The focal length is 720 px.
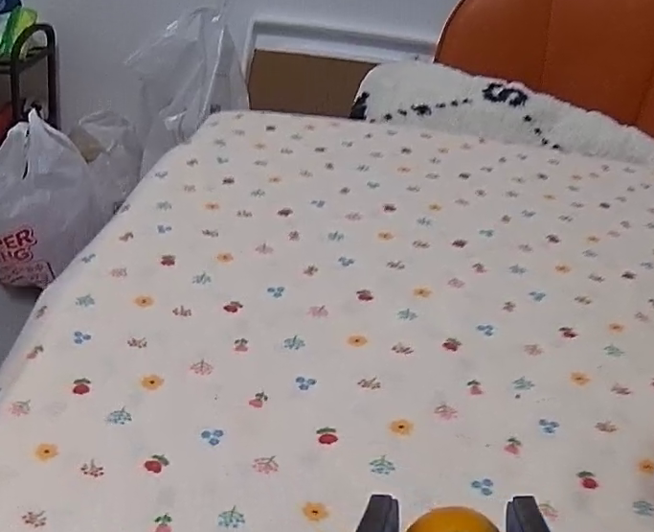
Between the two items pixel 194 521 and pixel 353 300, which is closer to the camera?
pixel 194 521

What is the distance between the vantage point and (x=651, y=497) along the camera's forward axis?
215 millimetres

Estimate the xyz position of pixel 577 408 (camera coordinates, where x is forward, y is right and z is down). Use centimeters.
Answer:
(25.2, 9.4, 5.3)

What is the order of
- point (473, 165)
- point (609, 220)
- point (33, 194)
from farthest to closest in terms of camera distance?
point (33, 194), point (473, 165), point (609, 220)

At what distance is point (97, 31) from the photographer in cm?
167.6

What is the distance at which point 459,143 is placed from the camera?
0.473 metres

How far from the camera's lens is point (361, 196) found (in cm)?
38.8

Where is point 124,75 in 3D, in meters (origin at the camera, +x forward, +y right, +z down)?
(1.735, -0.527, -0.489)

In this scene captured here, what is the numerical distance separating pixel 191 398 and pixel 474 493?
10.1cm

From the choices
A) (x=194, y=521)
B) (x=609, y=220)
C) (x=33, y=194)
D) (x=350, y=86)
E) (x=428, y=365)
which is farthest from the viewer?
(x=350, y=86)

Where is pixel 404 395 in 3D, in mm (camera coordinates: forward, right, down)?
(252, 28, 46)

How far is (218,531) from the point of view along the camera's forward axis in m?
0.195

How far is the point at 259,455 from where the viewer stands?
0.222 metres

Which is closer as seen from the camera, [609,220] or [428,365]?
[428,365]

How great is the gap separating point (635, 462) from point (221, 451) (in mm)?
144

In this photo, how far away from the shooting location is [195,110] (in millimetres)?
1505

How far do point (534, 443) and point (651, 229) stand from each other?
8.70 inches

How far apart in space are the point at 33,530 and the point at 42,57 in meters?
1.659

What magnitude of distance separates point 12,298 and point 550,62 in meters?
1.257

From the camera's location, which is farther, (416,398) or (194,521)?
(416,398)

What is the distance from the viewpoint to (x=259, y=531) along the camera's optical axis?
19.6 cm

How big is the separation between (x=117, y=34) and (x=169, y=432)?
166.2 cm

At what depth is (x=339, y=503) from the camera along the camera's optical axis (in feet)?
0.680
